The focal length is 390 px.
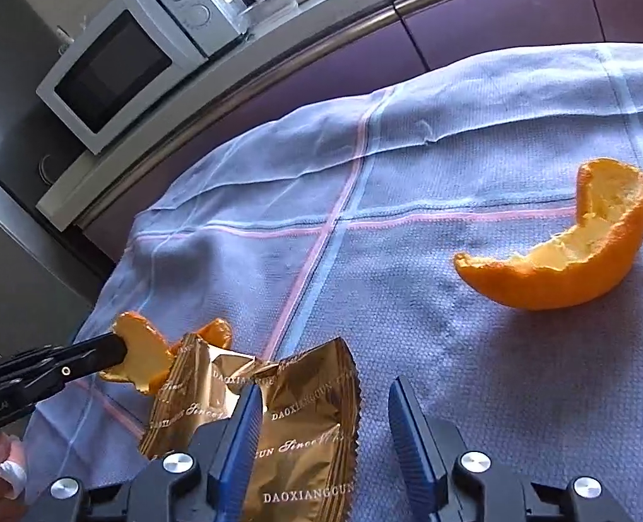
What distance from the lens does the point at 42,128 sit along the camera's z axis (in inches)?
28.99

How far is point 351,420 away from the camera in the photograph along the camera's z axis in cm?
11.9

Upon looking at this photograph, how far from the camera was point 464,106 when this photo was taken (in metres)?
0.211

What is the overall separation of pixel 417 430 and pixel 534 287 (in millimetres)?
51

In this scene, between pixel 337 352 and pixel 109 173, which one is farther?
pixel 109 173

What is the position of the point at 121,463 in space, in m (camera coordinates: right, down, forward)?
(-0.114, 0.112, 0.176)

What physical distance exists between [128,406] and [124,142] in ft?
1.743

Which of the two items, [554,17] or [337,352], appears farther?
[554,17]

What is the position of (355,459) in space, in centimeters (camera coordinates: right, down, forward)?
(1.1, 6.5, 11.5)

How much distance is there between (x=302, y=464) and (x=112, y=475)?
13.9 centimetres

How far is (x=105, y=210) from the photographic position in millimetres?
674

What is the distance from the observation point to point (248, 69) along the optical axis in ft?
1.717

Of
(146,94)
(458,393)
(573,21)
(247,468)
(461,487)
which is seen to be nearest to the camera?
(461,487)

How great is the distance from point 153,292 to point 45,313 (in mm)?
674

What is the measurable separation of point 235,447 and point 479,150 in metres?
0.181

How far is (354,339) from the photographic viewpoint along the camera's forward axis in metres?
0.154

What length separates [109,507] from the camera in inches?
2.48

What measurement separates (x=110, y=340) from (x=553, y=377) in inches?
8.55

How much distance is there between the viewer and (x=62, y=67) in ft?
2.115

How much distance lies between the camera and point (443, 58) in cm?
51.4

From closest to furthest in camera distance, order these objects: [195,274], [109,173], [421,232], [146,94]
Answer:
[421,232] < [195,274] < [109,173] < [146,94]

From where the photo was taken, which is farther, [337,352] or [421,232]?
[421,232]

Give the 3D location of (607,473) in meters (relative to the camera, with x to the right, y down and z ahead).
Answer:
(0.078, 0.055, 0.072)
